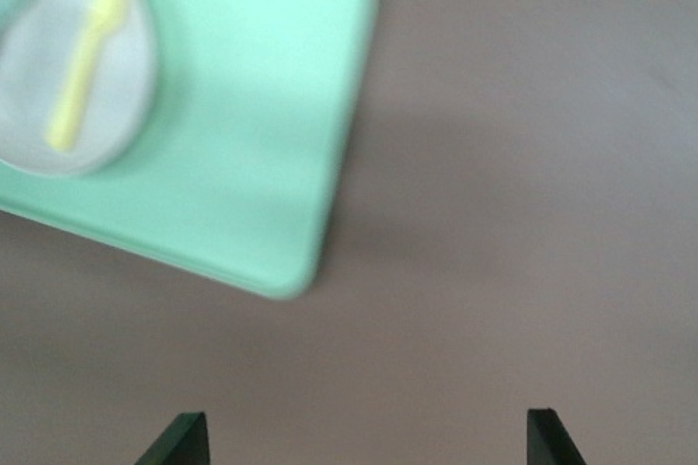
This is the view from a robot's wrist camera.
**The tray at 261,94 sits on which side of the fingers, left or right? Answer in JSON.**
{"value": "left"}

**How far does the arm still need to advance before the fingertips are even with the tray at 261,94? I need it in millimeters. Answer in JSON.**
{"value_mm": 270}

